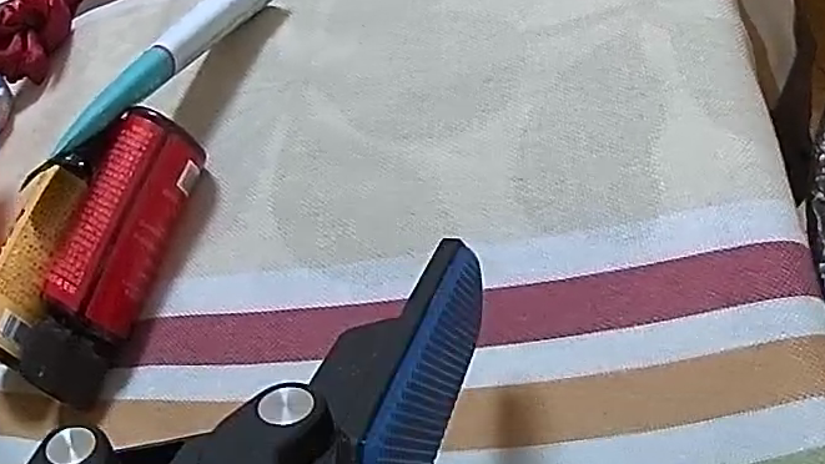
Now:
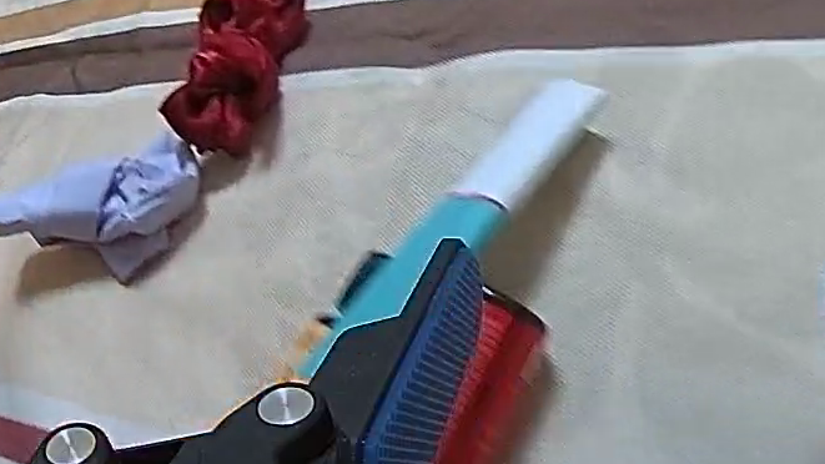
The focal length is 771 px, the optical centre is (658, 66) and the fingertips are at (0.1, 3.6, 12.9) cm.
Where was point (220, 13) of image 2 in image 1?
out of view
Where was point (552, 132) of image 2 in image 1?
[224, 1]
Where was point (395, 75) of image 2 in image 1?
out of view
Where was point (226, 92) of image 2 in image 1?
[26, 29]
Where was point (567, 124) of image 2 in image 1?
out of view
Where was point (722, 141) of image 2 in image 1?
out of view
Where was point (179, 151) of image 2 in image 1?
out of view
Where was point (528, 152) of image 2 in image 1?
[200, 16]
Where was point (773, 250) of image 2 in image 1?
[395, 71]
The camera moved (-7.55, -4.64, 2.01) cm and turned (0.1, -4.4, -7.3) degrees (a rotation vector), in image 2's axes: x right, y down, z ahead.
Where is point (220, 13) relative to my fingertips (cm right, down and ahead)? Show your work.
Same point in image 1: out of view, so can't triangulate
Depth by eye ≈ 21.1 cm
Right of the camera ≈ -13.6 cm
Down from the camera ≈ -1.7 cm
From the fingertips = (right, down, depth) - fingertips = (-13.6, -1.7, 21.1) - (0.1, 3.6, 12.9) = (-13.7, -5.3, 8.2) cm
Between the fingers? no
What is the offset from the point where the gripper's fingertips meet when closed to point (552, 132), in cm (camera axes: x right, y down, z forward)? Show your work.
Same point in image 1: (224, 1)
Lens distortion: too large to triangulate
Depth by eye ≈ 17.2 cm
Right of the camera = (x - centre x) * depth / focal length = (552 - 658) * 17.2 / 771 = -2.4 cm
Down from the camera = (y - centre y) * depth / focal length = (132 - 66) * 17.2 / 771 = 1.5 cm
From the fingertips = (right, down, depth) - fingertips = (-2.4, 1.5, 17.2) - (0.1, 3.6, 12.9) = (-2.5, -2.1, 4.3) cm
Between the fingers? no
